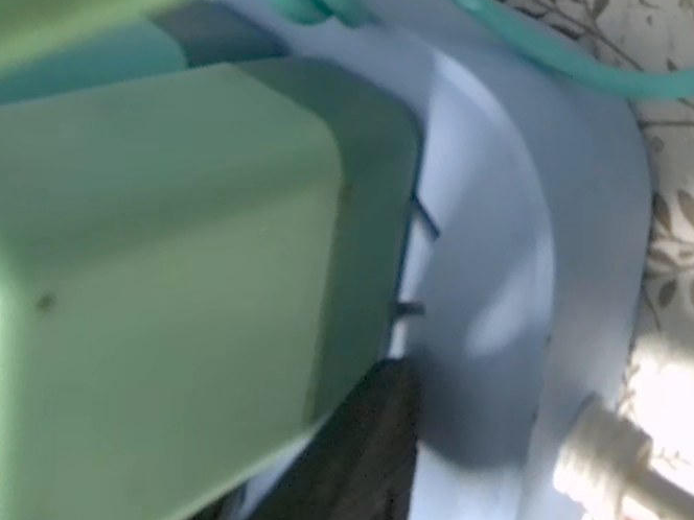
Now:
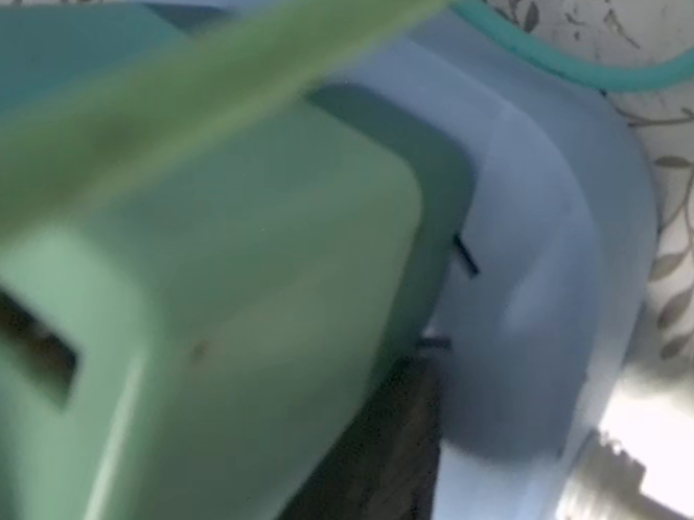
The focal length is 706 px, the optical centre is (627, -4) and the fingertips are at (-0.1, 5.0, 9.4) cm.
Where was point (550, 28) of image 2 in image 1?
[620, 10]
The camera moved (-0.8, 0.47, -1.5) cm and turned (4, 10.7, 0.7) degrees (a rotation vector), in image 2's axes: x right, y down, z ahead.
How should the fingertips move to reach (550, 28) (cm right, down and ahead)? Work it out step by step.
Same point in image 1: (620, 10)
Lens distortion: small
Without the rotation = (620, 10) rotated by (-4, -10.7, -0.7) degrees = (486, 61)
Disparity in x = 486 - 550 = -64 px
Pixels from centre = 486 - 627 = -141 px
Depth = (focal length · move right - pixels from centre · move ahead) / disparity = (706 · (-0.8) - (-141) · (-1.5)) / (-64) = (-564.8 - 211.5) / (-64) = -776.3 / (-64) = 12.1 cm
Right of the camera = (x - centre x) · depth / focal length = (550 - 627) · 12.1 / 706 = -1.3 cm
Down from the camera = (y - centre y) · depth / focal length = (28 - (-4)) · 12.1 / 706 = 0.5 cm
From the fingertips = (right, down, depth) - fingertips = (-1.3, 0.5, 12.1) - (-0.1, 5.0, 9.4) = (-1.2, -4.5, 2.7) cm
Is that point where the fingertips would close? no
